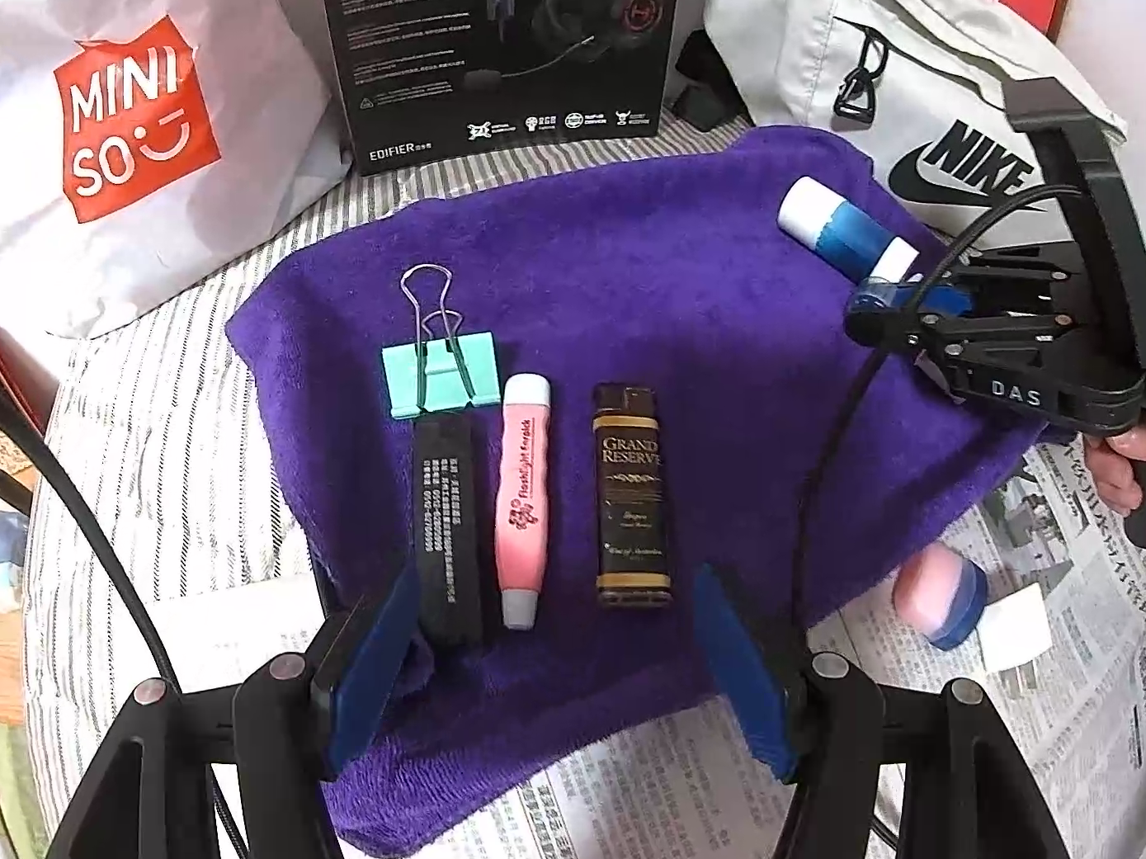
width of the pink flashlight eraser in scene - 1.7 centimetres
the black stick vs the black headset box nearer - the black stick
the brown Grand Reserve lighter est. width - 2.2 centimetres
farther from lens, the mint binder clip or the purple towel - the purple towel
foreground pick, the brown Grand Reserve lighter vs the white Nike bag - the brown Grand Reserve lighter
